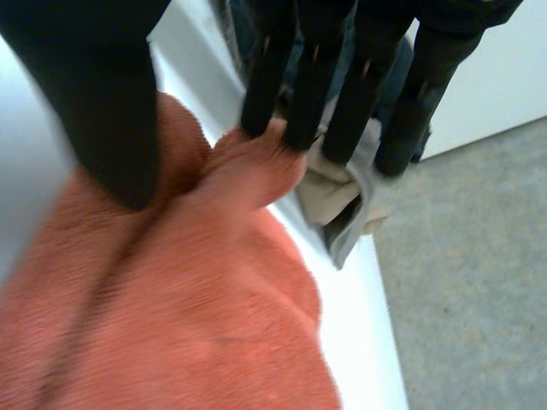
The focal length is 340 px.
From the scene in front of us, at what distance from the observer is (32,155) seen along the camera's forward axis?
5.17 inches

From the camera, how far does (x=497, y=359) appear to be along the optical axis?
52.0 cm

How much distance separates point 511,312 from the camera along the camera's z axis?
546 millimetres

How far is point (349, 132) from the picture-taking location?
5.42 inches

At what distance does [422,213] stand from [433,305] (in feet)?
0.672

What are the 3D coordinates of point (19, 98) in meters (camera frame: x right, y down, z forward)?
(-0.102, -0.042, 0.135)

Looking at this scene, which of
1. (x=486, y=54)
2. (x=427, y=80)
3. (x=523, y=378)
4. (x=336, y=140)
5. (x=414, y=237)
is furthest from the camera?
(x=414, y=237)

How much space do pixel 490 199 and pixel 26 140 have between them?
762 mm

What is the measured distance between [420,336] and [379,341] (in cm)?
13.6

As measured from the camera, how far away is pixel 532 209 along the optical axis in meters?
0.618

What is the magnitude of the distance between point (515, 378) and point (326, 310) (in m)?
0.377

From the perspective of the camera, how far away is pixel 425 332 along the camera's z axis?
59.5cm

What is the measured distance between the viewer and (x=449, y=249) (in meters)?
0.657

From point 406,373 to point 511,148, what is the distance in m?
0.515

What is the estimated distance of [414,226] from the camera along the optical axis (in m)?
0.726

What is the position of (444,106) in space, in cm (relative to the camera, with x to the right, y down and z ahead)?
(35.9, -19.8, 68.9)

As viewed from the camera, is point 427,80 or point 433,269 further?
point 433,269

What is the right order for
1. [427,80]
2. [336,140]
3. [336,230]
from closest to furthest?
1. [427,80]
2. [336,140]
3. [336,230]

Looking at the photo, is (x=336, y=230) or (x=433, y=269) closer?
(x=336, y=230)

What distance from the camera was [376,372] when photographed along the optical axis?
43.7 centimetres

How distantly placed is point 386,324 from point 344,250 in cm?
26.9

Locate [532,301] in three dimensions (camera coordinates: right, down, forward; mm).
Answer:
(424, 161, 538)

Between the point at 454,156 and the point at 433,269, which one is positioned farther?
the point at 454,156
